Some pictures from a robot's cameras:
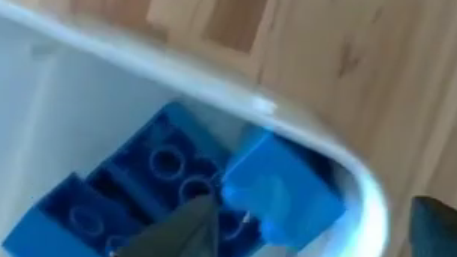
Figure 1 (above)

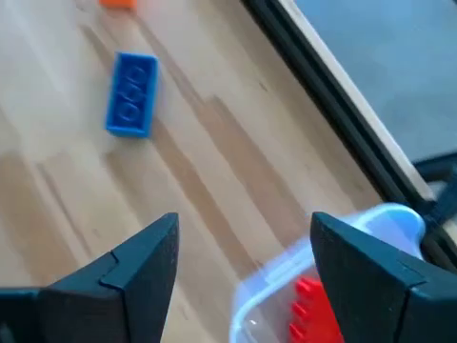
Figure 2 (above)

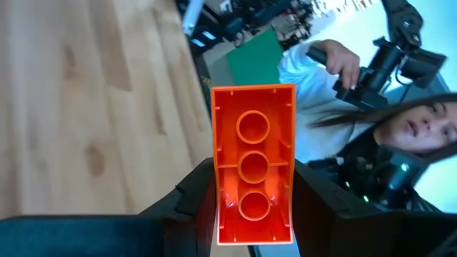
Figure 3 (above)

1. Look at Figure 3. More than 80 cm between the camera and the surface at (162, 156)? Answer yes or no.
No.
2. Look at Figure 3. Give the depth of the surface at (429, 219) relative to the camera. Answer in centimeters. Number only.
3.6
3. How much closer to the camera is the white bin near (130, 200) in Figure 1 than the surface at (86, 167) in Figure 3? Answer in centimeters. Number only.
4.7
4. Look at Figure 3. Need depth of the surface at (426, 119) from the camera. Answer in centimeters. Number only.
56.7
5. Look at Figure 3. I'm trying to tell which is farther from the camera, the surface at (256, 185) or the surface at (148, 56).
surface at (148, 56)
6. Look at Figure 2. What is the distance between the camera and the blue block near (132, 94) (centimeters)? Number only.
24.7
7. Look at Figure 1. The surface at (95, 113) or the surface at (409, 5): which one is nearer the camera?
surface at (409, 5)
